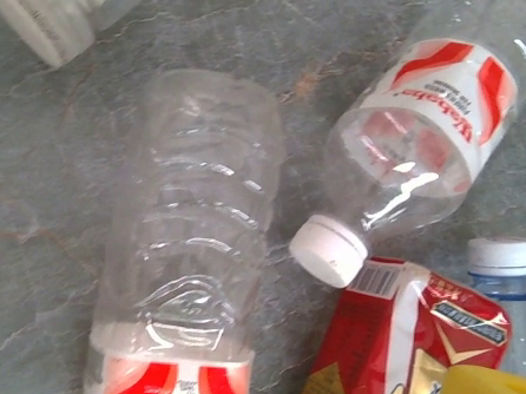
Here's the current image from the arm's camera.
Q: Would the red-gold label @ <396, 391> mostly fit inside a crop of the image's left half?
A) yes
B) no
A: B
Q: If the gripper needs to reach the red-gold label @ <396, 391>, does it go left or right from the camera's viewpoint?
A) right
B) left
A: A
